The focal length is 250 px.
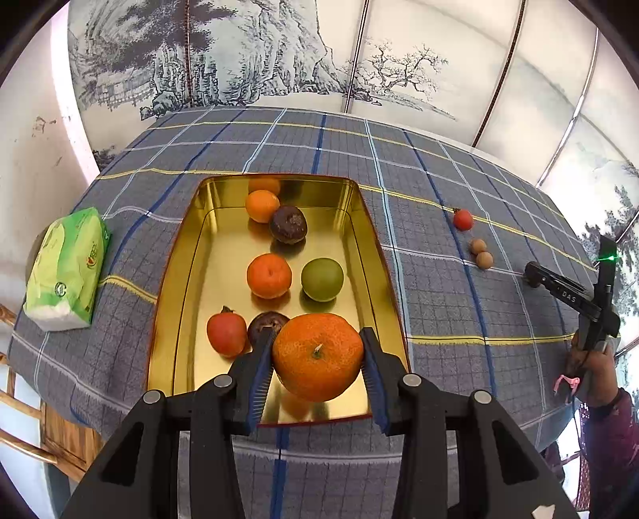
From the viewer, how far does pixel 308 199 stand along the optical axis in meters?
0.286

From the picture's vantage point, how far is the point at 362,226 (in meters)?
0.243

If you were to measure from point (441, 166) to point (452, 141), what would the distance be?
0.252m

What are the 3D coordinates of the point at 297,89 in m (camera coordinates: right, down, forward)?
(-0.063, -0.547, 0.590)

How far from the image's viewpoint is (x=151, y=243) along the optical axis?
0.227m

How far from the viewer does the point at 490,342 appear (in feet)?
0.707

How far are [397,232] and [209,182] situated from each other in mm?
230

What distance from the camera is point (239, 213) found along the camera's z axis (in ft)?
0.905

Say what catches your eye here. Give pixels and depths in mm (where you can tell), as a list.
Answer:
- dark brown fruit (264, 322)
- gold tin tray (187, 255): 209 mm
- red fruit (226, 333): 168 mm
- green tissue pack (66, 269)
- large orange mandarin (318, 356): 89 mm
- orange fruit (262, 205): 250 mm

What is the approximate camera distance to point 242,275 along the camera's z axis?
231mm

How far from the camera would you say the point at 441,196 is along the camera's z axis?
0.365 meters

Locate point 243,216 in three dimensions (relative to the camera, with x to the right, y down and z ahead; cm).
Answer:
(-8.8, -6.5, 27.5)

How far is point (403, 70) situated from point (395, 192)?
21.26 inches

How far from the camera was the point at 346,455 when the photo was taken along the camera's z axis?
0.148 m

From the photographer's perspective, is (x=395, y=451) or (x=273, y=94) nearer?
(x=395, y=451)

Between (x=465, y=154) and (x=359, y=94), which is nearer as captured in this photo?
(x=465, y=154)

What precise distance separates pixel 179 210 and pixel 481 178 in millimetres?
612

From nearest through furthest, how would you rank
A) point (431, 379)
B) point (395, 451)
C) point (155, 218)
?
point (395, 451), point (431, 379), point (155, 218)
